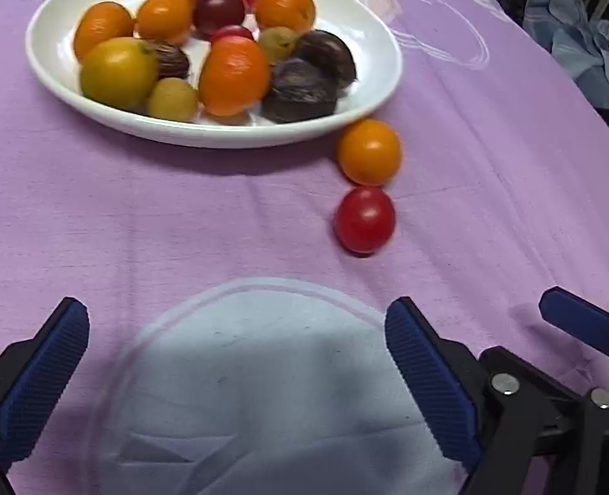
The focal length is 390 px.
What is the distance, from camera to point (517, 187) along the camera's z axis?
0.251m

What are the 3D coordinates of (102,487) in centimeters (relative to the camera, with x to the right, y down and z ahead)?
(-6.7, 9.1, 11.0)

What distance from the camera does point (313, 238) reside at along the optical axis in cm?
18.8

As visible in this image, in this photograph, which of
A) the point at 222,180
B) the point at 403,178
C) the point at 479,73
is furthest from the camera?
the point at 479,73

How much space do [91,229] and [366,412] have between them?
5.66 inches

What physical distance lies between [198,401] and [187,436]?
15 millimetres

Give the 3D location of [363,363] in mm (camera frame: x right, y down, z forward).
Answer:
(26, 50, 162)

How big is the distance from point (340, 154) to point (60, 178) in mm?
146

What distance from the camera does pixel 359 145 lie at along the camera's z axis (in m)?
0.195

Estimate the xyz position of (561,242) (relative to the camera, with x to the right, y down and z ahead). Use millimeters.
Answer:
(183, 3, 235)

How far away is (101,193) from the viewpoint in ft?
0.553

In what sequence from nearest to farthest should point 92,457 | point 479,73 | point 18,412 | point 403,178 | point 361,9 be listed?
1. point 18,412
2. point 92,457
3. point 403,178
4. point 361,9
5. point 479,73

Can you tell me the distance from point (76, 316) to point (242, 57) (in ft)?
0.474

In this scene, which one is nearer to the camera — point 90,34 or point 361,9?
point 90,34

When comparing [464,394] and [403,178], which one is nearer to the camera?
[464,394]

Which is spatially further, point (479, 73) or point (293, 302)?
point (479, 73)

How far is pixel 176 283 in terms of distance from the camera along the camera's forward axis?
0.520ft

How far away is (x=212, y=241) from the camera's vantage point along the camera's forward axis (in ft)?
0.566

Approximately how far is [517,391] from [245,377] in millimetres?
102

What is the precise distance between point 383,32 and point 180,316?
0.800ft

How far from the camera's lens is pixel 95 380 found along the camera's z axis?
5.09 inches

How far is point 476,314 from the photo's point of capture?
190 mm

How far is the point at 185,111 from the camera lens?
0.580 ft
